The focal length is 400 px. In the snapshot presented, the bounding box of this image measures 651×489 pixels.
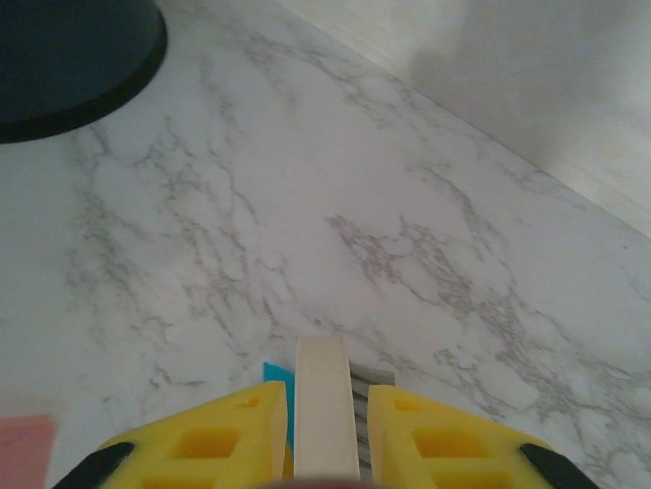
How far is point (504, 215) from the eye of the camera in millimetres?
313

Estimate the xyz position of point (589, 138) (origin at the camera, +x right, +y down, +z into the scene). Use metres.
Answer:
(0.200, -0.083, 0.301)

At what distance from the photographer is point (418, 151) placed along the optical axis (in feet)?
1.095

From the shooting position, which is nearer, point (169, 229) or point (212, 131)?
point (169, 229)

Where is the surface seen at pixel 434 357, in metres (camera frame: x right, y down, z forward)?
(0.068, 0.068, 0.249)

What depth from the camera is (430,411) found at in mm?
75

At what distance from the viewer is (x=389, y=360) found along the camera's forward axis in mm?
245

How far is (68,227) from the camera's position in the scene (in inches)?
10.16

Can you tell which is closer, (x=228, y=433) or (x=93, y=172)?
(x=228, y=433)

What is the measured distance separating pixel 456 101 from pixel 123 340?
1.051 ft

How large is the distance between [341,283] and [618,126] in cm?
22.8

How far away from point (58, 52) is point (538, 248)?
361mm

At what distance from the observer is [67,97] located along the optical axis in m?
0.280

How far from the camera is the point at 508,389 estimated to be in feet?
0.807

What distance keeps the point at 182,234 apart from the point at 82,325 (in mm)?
79

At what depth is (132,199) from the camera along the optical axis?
0.901ft

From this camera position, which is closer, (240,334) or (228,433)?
(228,433)

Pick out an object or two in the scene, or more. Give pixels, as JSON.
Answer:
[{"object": "cream handle", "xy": [326, 408]}]
